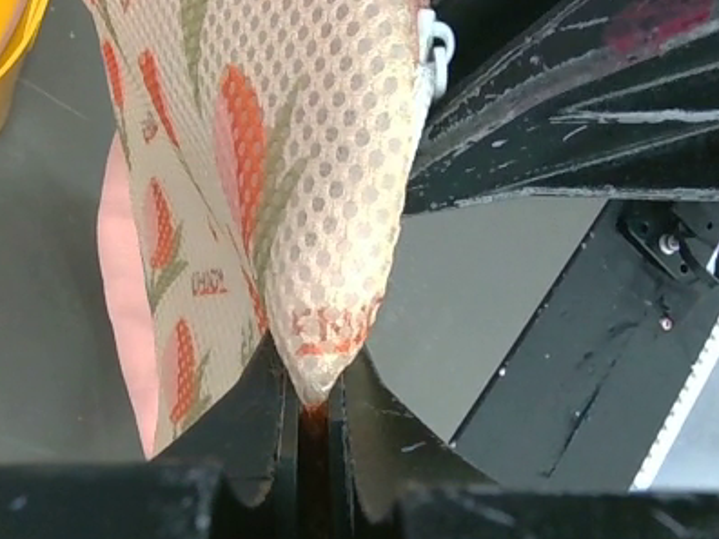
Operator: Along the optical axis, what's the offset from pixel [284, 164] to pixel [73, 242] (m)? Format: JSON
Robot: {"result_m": 0.234}
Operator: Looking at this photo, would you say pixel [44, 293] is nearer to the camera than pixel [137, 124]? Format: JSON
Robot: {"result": false}
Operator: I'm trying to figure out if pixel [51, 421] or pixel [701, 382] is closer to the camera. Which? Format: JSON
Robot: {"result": "pixel [51, 421]"}
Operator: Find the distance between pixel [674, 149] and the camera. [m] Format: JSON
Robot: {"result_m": 0.122}
